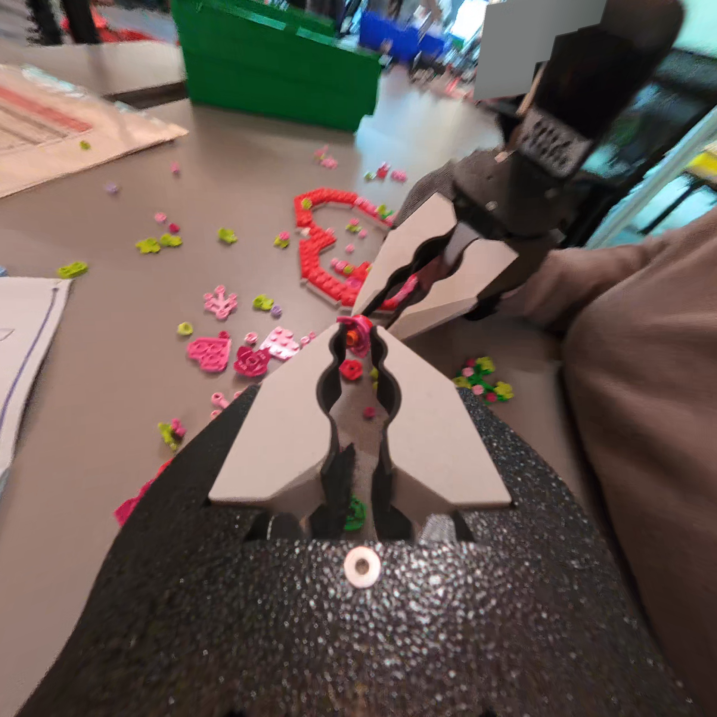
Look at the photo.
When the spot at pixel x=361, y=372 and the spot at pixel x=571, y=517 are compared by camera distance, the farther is the spot at pixel x=361, y=372.
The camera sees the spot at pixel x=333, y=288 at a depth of 24.9 cm.
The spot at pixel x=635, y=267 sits 27.0 cm from the camera.
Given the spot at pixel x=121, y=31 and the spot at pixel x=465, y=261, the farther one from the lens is the spot at pixel x=121, y=31.
